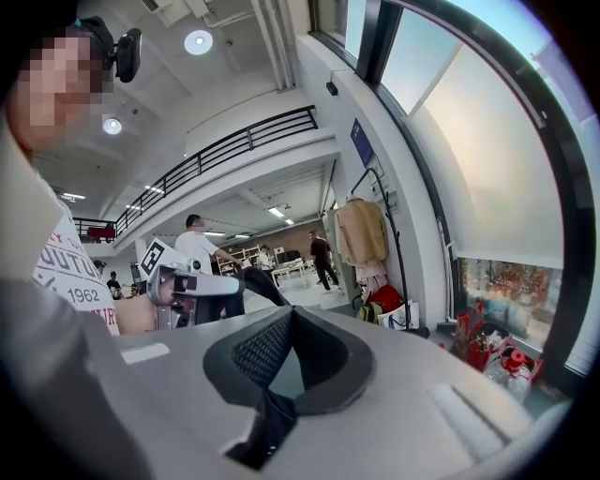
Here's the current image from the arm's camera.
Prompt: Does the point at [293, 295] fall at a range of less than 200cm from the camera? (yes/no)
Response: no

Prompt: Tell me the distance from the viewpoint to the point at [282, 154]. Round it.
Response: 220cm

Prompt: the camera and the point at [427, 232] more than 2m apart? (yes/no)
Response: no

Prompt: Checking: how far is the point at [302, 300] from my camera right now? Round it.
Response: 343cm

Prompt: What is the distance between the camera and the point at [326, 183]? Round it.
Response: 361cm

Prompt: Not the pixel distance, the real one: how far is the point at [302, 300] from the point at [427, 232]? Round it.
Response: 314cm

